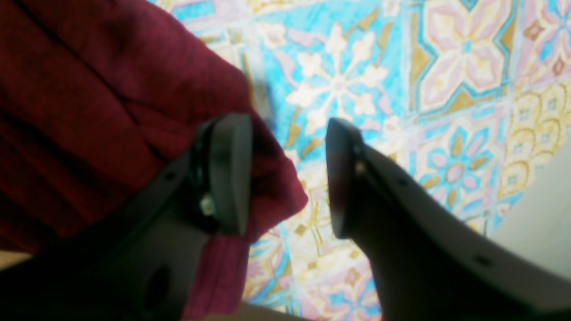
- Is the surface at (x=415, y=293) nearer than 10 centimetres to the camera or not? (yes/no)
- Yes.
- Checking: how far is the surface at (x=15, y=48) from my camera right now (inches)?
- 4.3 inches.
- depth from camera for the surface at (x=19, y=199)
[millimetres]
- 116 millimetres.
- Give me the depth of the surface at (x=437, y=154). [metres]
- 0.201 metres.
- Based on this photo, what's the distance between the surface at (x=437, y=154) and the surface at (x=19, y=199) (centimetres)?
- 23.6 centimetres.
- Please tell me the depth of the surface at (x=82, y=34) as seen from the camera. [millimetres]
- 114 millimetres.
